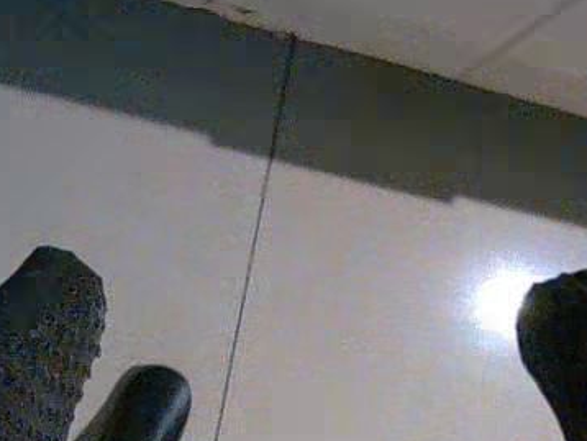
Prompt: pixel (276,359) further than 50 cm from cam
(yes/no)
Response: yes

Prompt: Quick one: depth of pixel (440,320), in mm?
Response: approx. 695 mm

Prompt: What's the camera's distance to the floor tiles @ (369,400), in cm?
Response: approx. 66.7 cm

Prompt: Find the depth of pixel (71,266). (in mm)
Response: approx. 94 mm

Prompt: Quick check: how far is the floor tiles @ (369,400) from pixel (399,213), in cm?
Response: approx. 19.7 cm

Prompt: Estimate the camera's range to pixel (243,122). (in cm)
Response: approx. 67.2 cm

